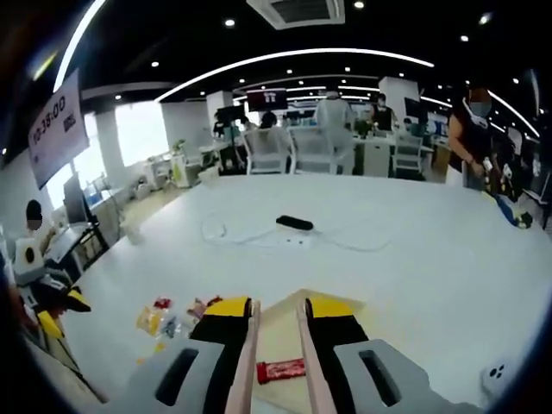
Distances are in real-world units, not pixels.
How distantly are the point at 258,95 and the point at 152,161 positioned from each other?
127.95 inches

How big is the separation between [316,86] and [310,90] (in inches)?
10.26

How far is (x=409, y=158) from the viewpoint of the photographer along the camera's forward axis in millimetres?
2134

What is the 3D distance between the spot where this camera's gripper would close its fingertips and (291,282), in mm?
239

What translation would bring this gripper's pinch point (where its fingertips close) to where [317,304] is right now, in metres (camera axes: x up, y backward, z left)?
(0.004, 0.035, -0.011)

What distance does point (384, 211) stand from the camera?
551 mm

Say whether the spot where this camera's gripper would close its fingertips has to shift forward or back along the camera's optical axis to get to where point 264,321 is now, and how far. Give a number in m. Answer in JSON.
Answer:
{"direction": "forward", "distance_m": 0.133}

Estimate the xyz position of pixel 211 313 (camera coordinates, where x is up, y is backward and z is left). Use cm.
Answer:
(-5.0, -7.7, 3.4)

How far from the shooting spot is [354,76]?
13.104 ft

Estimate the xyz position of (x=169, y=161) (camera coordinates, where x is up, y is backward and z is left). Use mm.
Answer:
(1238, -3637, 2594)

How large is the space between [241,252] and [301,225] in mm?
181

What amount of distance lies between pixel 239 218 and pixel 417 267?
0.546 metres

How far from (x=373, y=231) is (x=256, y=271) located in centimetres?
33.1

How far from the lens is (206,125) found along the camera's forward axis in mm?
5341

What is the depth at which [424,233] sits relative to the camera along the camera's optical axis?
414 millimetres

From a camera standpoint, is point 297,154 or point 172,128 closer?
point 297,154

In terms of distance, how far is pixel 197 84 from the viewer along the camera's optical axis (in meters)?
3.967

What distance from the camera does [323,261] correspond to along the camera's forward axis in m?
0.392

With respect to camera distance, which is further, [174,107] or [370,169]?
[174,107]

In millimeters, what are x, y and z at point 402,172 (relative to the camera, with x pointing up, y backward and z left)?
(610, -2217, -1827)

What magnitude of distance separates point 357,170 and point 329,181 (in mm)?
1991

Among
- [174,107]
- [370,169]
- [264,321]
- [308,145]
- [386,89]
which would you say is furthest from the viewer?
[174,107]

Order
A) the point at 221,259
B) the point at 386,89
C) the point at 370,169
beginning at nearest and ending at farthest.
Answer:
the point at 221,259 < the point at 370,169 < the point at 386,89

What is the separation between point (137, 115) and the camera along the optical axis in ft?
10.552

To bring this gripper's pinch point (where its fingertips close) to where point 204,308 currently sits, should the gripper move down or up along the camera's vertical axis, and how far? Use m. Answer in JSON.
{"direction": "down", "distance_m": 0.121}

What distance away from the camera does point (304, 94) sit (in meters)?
4.891

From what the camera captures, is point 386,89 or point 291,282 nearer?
point 291,282
